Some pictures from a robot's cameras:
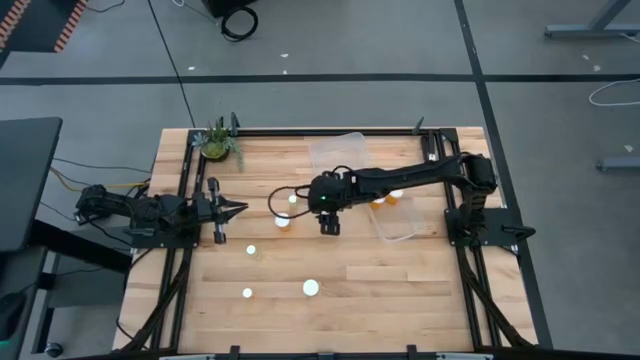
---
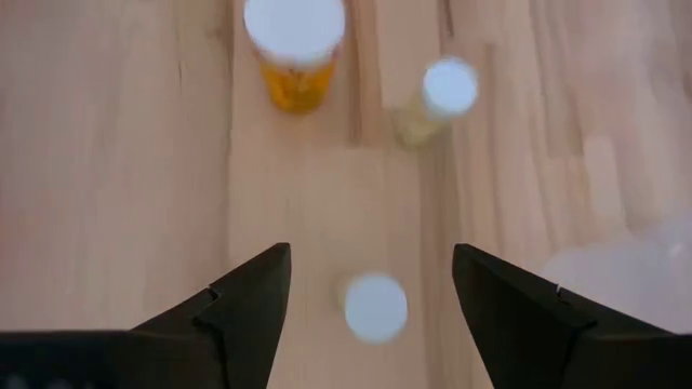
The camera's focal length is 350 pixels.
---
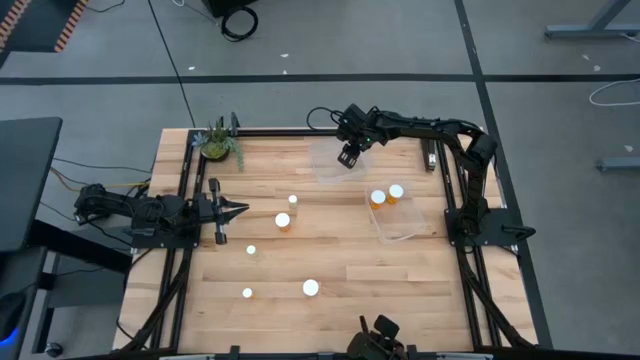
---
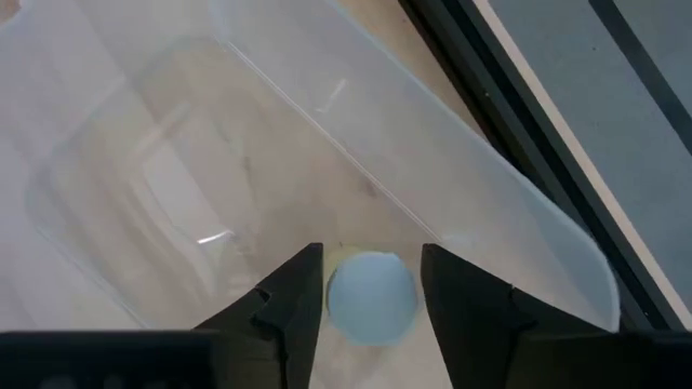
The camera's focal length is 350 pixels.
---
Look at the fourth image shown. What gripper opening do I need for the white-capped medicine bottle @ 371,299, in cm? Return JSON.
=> {"estimate_cm": 2.5}
